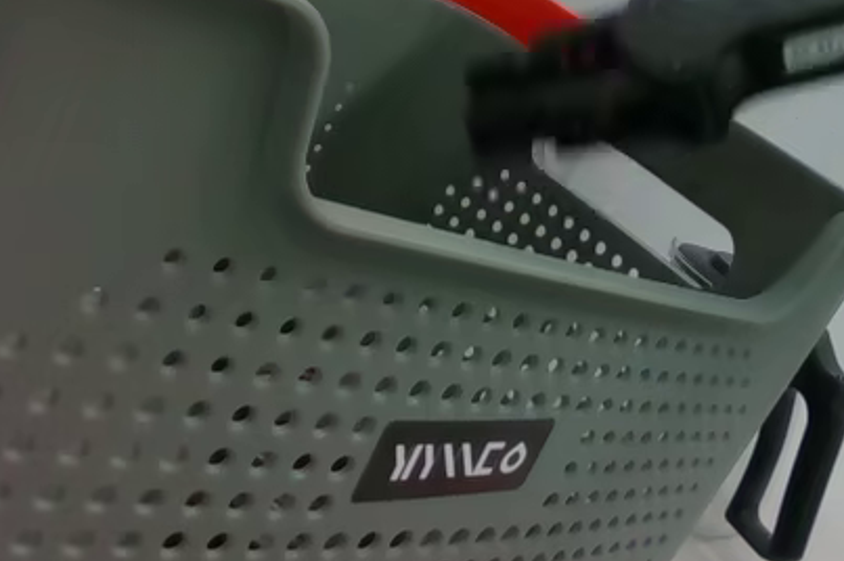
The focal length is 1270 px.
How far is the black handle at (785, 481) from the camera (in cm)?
57.1
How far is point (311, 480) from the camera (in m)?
0.27
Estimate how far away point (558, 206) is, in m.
0.53
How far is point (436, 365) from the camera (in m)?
0.28
